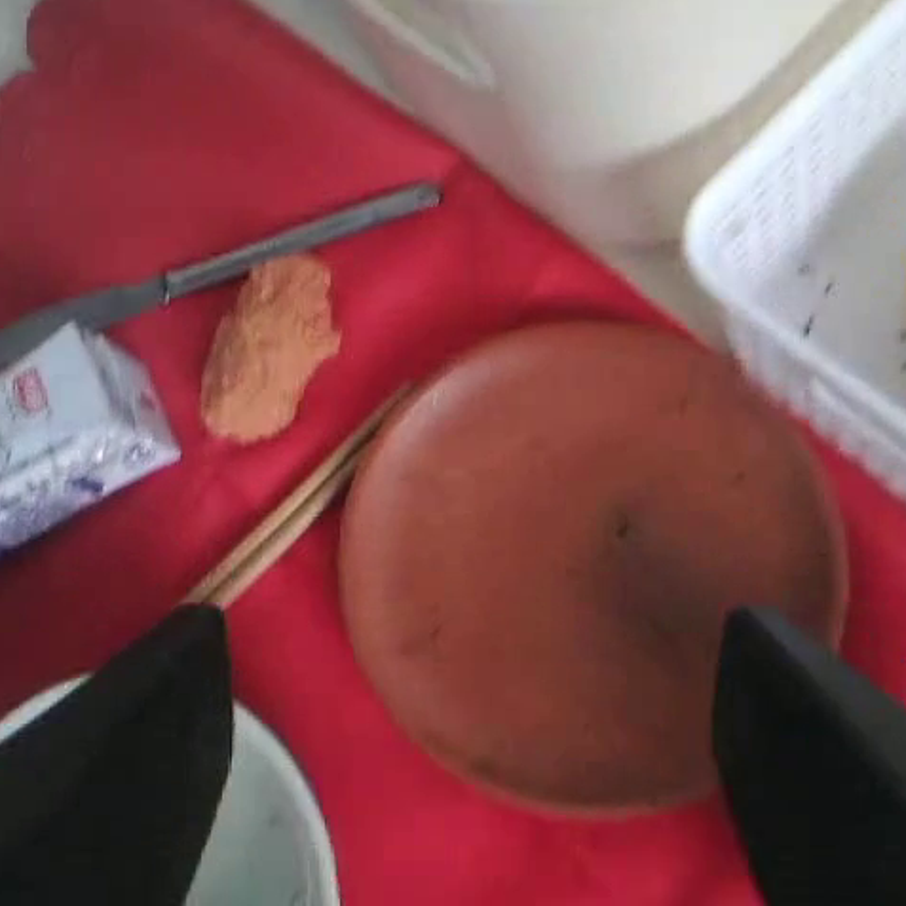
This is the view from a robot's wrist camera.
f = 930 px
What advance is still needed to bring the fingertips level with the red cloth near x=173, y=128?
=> 28.9 cm
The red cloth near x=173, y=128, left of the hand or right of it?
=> left
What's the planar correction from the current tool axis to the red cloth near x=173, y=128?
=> 11.6 cm left, then 4.9 cm up
